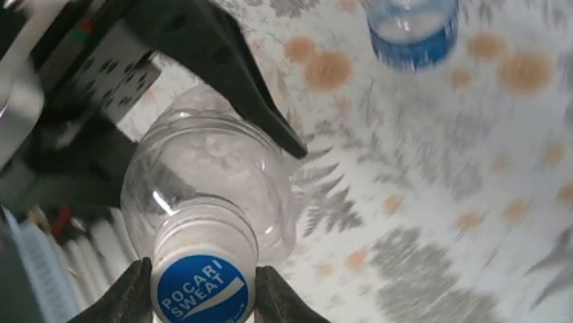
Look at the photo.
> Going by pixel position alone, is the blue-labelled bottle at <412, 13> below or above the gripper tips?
In the 2D image, the blue-labelled bottle at <412, 13> is above the gripper tips.
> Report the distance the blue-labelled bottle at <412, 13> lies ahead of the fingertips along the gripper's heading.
About 25.3 cm, forward only.
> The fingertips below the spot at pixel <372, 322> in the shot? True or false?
False.
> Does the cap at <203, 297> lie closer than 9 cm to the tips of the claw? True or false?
True.
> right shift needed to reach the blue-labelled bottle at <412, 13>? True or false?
True.
